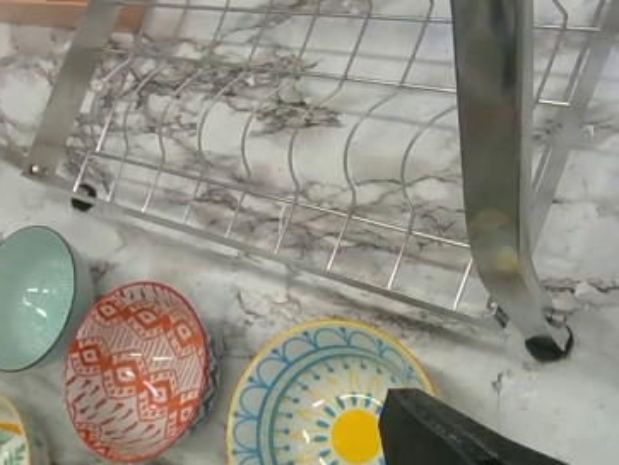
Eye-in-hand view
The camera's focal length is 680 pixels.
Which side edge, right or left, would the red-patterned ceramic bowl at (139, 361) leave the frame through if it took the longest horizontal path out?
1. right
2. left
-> 1. right
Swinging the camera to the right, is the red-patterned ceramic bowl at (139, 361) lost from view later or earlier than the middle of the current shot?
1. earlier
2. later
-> 1. earlier
